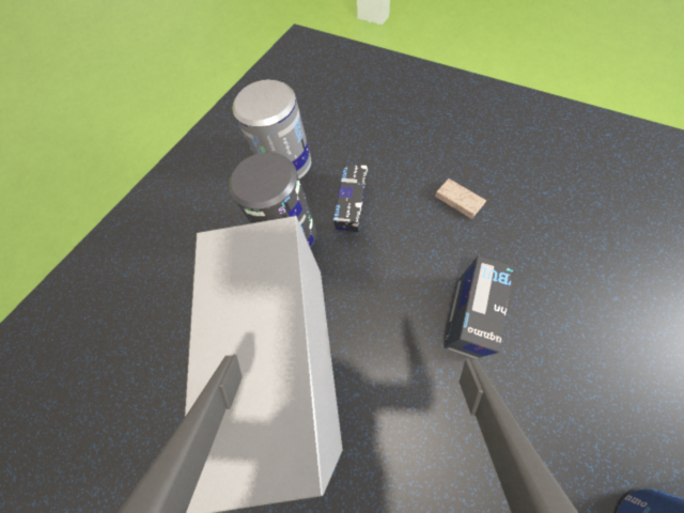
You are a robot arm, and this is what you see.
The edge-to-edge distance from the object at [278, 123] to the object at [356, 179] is 55 mm.
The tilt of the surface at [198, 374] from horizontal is 0°.
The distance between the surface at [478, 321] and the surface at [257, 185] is 236 mm.
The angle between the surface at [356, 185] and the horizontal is 1°.
